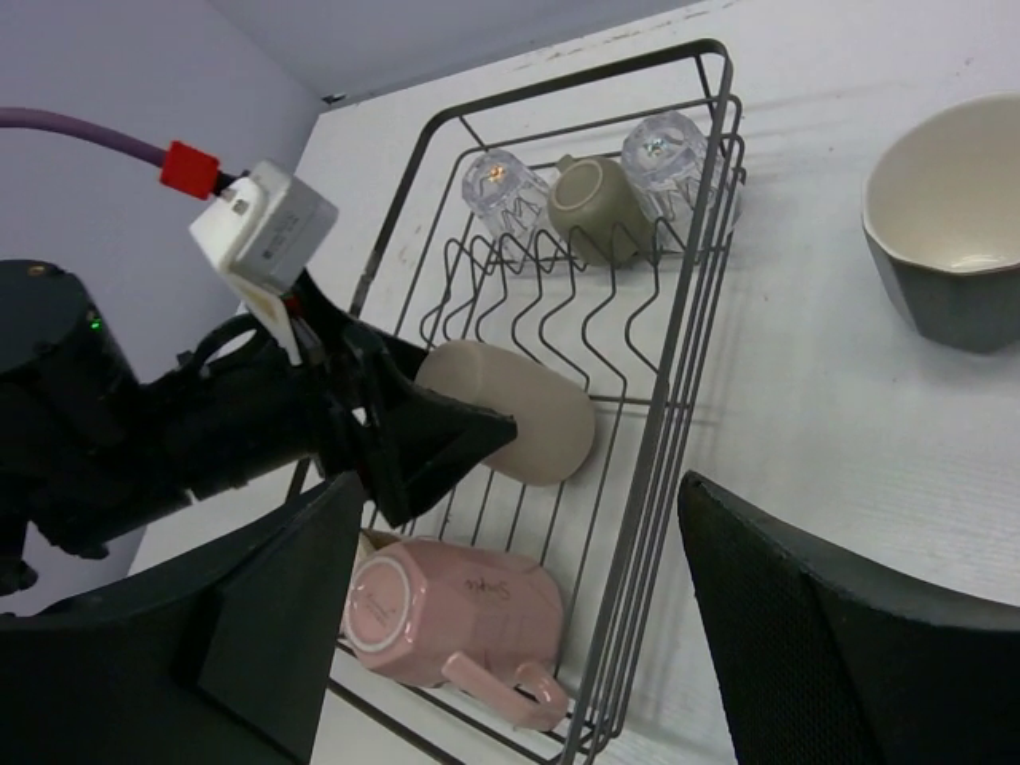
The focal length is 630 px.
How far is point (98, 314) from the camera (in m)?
0.21
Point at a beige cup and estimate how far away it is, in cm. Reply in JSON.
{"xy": [596, 215], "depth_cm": 41.3}
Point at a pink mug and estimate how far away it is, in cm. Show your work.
Location: (437, 612)
Edge pixels: (450, 682), (481, 550)
Size in pixels = √((481 − 450)² + (682 − 550)²) = 136 px
Physical size ≈ 6.9 cm
Distance from the camera = focal length × physical size / size in pixels = 630 × 6.9 / 136 = 32.0 cm
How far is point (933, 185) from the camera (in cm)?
27.6
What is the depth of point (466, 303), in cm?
55.7
